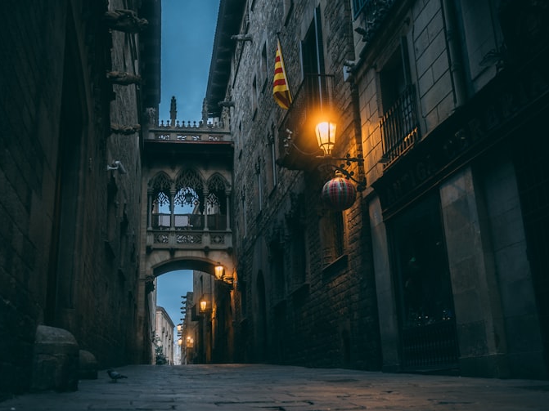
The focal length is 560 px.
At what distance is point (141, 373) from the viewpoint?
9856 millimetres

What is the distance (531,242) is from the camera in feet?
19.0

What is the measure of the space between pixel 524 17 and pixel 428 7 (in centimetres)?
202

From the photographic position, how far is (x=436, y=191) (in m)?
7.58

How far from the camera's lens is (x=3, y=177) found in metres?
3.47

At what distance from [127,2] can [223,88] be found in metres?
15.2

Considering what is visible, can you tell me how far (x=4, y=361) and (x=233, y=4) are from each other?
22.1 metres

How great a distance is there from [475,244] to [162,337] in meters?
71.7

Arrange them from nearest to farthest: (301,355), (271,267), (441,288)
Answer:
1. (441,288)
2. (301,355)
3. (271,267)

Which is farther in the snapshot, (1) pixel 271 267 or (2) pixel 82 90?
(1) pixel 271 267

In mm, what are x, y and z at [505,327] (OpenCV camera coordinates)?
(2419, 1287, 6149)

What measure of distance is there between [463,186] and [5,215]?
5.12 meters

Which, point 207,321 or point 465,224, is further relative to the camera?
point 207,321

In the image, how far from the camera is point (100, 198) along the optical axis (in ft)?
32.0

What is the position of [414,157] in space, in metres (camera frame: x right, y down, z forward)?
(1.86, -0.64, 7.75)

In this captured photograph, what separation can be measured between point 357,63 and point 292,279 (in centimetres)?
618

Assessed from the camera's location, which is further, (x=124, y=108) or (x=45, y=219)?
(x=124, y=108)

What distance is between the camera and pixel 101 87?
9330 mm

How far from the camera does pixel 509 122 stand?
5.90 metres

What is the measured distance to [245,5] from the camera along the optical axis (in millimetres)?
22681

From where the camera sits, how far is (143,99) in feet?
69.7

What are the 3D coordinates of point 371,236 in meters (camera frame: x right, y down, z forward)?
(1.60, 0.52, 9.51)

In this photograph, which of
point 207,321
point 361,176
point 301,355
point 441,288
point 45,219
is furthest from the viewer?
point 207,321
